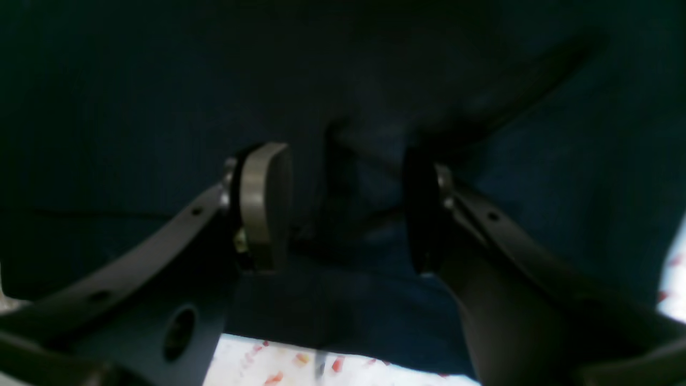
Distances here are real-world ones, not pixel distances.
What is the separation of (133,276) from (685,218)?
0.250 meters

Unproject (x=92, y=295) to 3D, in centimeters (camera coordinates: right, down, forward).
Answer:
(-4.6, 1.9, 5.3)

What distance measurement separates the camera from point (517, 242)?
2.64 inches

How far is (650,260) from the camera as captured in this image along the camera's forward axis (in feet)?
0.528

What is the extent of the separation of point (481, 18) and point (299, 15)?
3.71 inches

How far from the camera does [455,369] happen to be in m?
0.226

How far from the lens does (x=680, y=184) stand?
0.154 metres

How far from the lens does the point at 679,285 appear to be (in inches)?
6.66

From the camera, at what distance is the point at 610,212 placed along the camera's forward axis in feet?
0.500

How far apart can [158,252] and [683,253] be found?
257mm

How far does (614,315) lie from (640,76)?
168 mm

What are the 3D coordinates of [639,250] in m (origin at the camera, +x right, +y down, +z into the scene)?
(0.161, 0.031, 0.158)

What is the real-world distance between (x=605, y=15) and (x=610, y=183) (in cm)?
8.4

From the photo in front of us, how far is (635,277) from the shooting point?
0.160 metres

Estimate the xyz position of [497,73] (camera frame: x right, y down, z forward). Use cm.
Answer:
(7.6, -5.9, 14.5)

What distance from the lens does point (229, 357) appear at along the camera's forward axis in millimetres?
285

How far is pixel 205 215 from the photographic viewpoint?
0.080 metres
